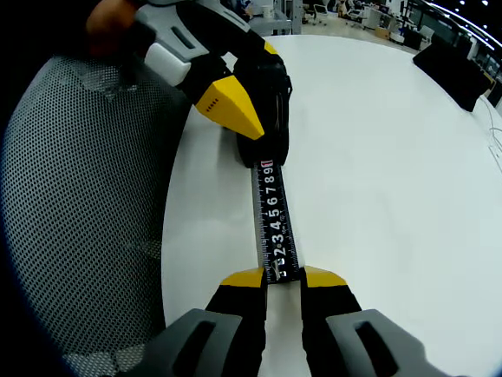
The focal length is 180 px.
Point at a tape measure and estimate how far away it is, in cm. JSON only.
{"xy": [277, 257], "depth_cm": 11.9}
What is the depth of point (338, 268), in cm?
12.2
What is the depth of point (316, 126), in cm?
19.4
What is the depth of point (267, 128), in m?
0.137
